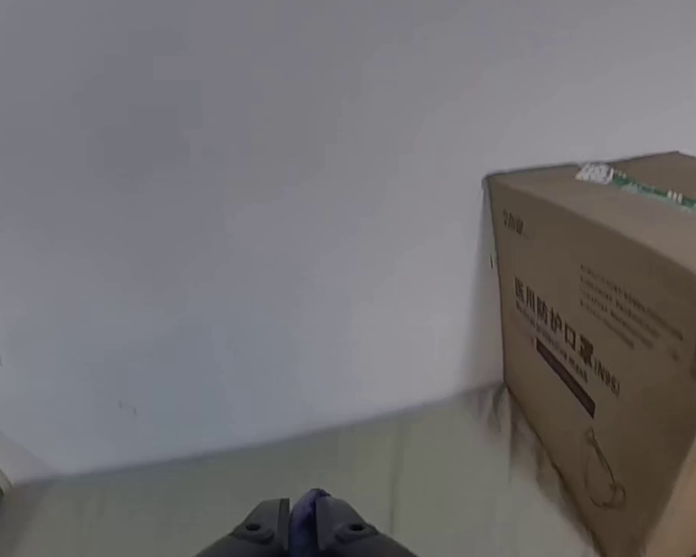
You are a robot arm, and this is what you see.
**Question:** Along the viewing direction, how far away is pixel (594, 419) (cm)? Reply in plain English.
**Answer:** The depth is 58.9 centimetres.

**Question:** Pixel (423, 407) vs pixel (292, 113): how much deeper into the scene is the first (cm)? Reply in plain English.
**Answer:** Around 21.9 centimetres, I think.

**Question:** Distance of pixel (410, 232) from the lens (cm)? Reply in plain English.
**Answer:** It's about 88.3 centimetres away.

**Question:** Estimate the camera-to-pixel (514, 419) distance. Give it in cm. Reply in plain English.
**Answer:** Pixel (514, 419) sits about 88.9 centimetres away.

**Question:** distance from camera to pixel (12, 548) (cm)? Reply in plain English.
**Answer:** Its depth is about 71.8 centimetres.

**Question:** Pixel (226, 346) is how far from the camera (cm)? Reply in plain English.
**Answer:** I'd say 91.7 centimetres.

